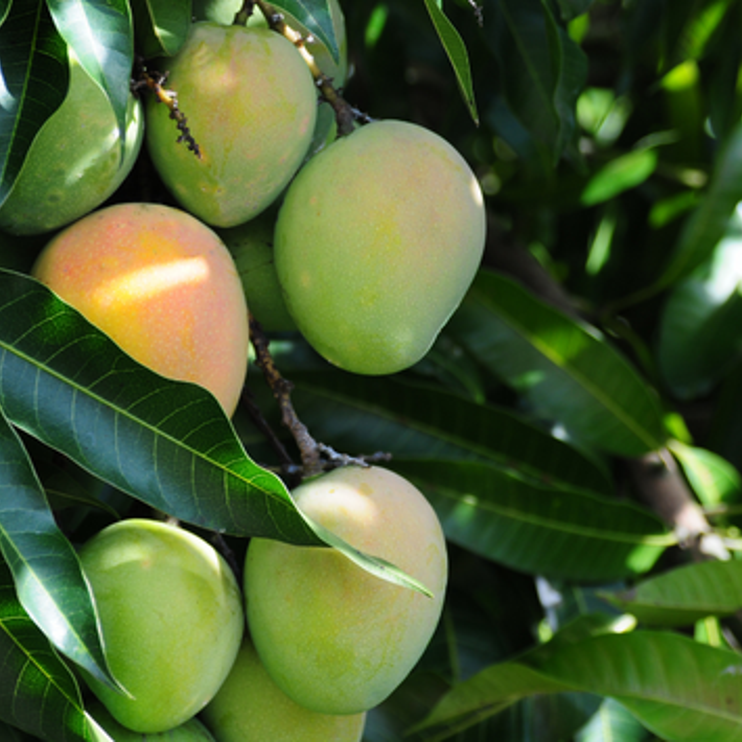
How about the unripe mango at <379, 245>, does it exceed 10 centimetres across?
No.
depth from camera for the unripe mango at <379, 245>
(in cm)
55.4
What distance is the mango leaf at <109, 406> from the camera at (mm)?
513
